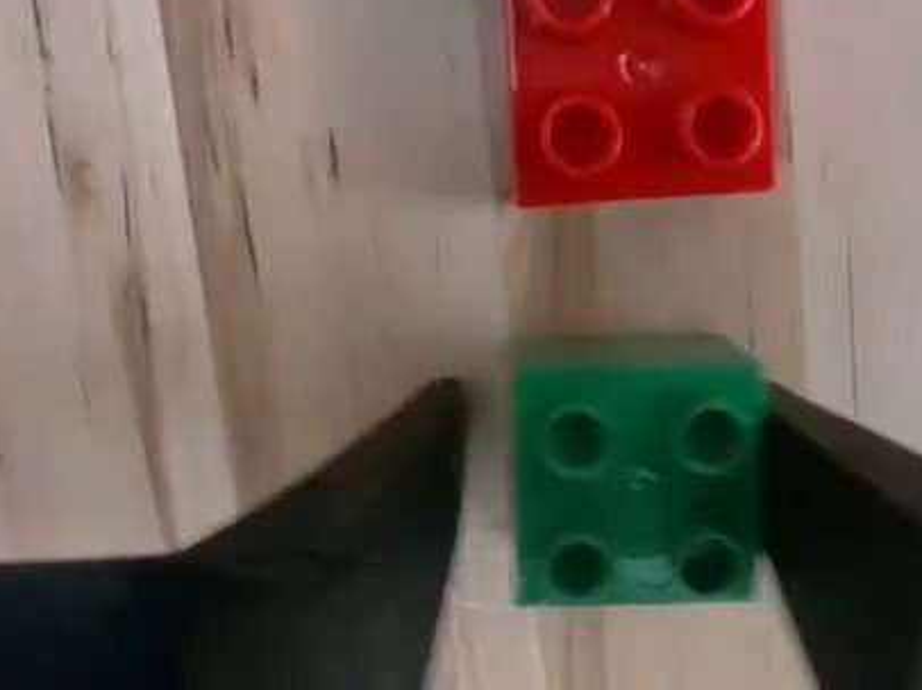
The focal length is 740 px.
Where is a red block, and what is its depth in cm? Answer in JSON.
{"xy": [639, 64], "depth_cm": 8.5}
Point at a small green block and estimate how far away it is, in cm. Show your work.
Position in the image: (639, 468)
Edge pixels: (514, 470), (761, 470)
Size in pixels = 761 - 514 = 247 px
True size ~ 3.1 cm
Depth = focal length * true size / size in pixels = 740 * 3.1 / 247 = 9.3 cm
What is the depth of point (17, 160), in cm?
10.2
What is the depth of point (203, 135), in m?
0.103
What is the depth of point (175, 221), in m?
0.104
